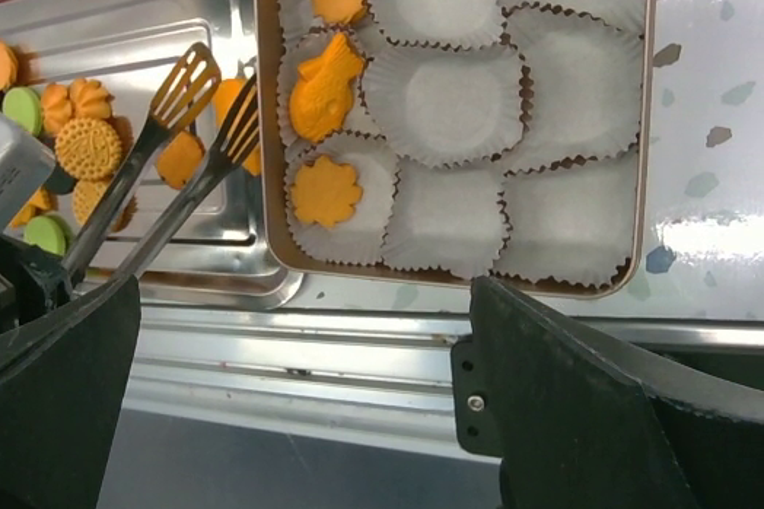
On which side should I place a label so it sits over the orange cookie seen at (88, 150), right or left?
left
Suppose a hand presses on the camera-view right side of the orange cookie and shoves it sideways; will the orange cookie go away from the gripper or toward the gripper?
away from the gripper
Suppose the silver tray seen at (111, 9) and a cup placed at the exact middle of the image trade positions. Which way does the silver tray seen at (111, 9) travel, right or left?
right
